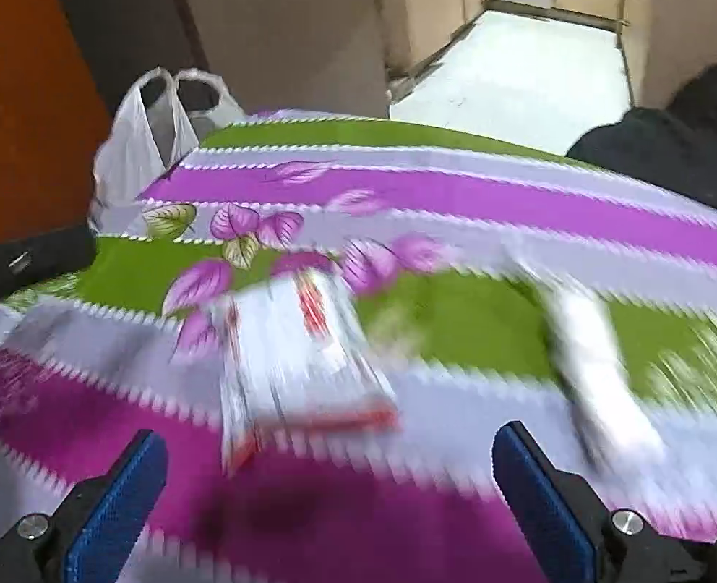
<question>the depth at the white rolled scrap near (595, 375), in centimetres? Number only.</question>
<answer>16.8</answer>
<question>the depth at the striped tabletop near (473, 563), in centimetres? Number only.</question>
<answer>13.8</answer>
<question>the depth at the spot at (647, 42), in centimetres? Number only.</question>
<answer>102.0</answer>
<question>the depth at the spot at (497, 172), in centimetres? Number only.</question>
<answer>28.5</answer>
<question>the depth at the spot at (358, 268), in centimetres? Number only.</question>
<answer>24.0</answer>
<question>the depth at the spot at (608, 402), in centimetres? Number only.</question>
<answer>15.9</answer>
